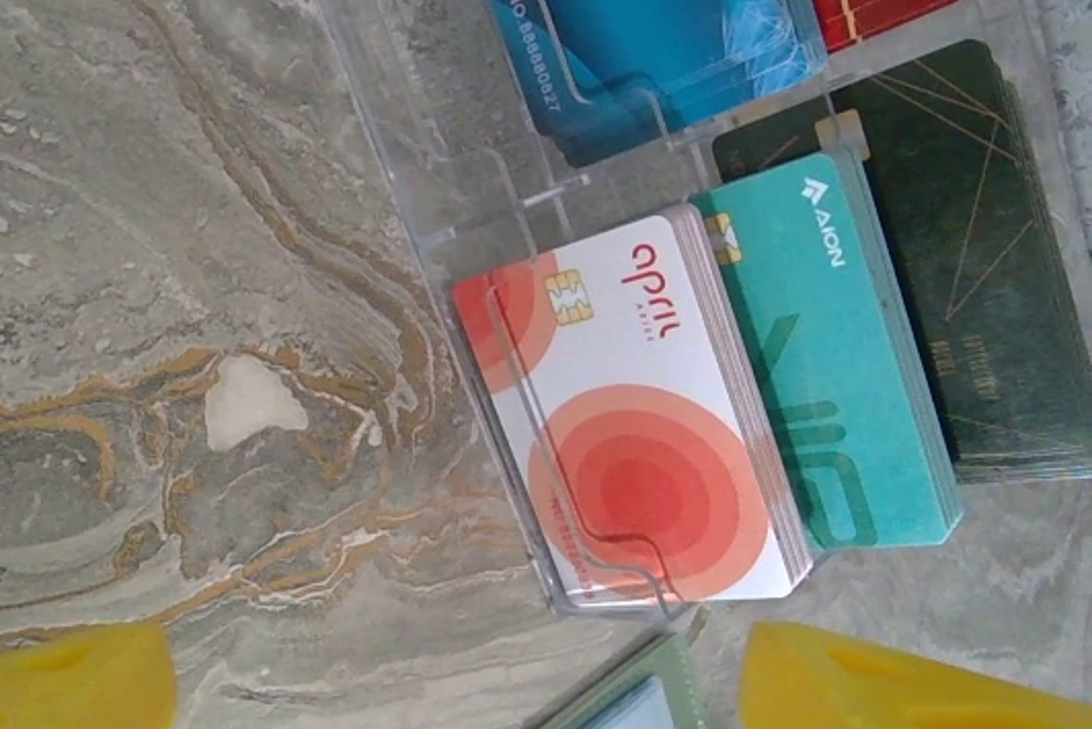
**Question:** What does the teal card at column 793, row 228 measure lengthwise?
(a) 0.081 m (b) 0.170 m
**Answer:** (a)

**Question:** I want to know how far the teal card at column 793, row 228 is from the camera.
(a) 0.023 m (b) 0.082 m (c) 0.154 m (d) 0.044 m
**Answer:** (c)

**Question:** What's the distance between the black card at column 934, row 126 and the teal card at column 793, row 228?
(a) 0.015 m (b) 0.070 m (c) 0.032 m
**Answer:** (c)

